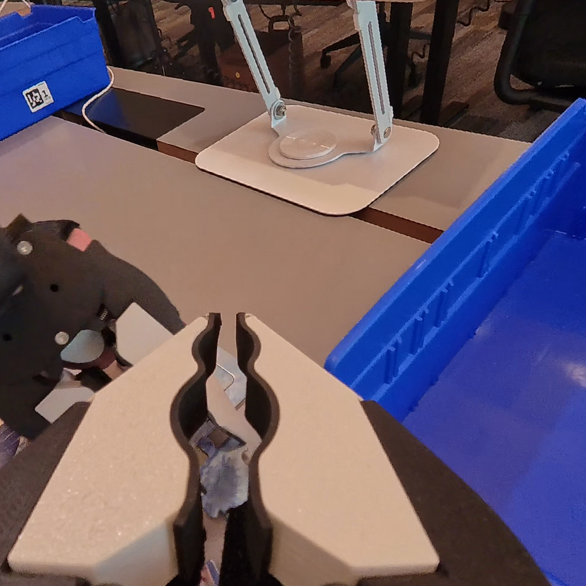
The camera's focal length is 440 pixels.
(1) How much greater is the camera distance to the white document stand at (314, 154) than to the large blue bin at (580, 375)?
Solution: 21.2cm
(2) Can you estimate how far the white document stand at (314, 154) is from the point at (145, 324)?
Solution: 33.5cm
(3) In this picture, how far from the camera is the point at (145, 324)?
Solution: 20.6cm
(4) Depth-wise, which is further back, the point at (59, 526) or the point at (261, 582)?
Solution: the point at (261, 582)
